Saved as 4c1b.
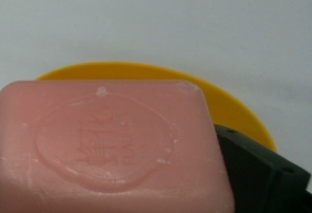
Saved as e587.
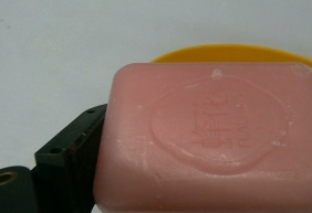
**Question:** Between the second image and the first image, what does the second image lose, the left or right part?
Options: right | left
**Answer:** right

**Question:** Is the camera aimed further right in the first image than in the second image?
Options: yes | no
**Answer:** yes

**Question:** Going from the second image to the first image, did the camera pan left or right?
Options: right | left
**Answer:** right

